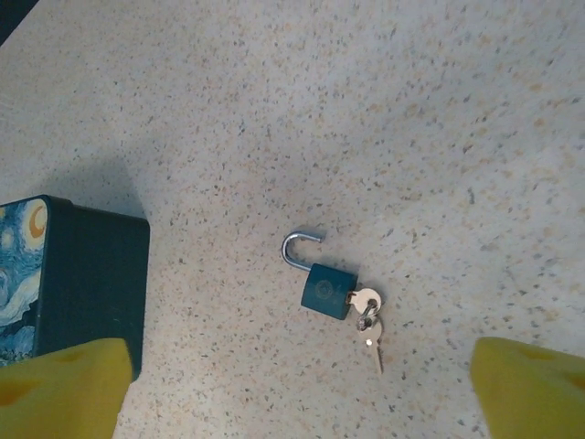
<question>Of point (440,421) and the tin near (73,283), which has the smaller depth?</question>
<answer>Point (440,421).</answer>
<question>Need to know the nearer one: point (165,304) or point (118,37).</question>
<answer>Point (165,304).</answer>
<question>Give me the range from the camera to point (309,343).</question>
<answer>19.9 cm.</answer>
